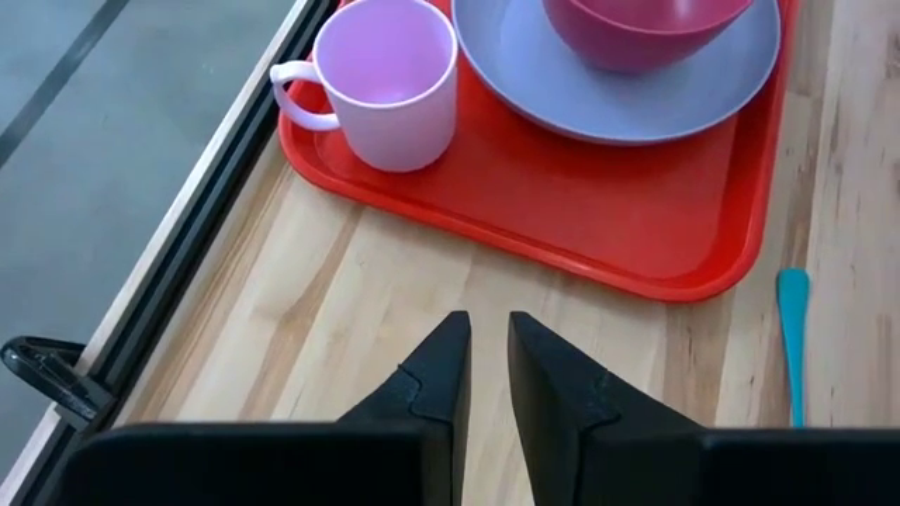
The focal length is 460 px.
To line the gripper up with the teal-handled spoon at column 792, row 276, it needs to move 223 mm to the right.
Horizontally, the cup at column 383, row 65 is offset from the gripper to the left.
In my own camera frame, to point at the cup at column 383, row 65 I have to go up.
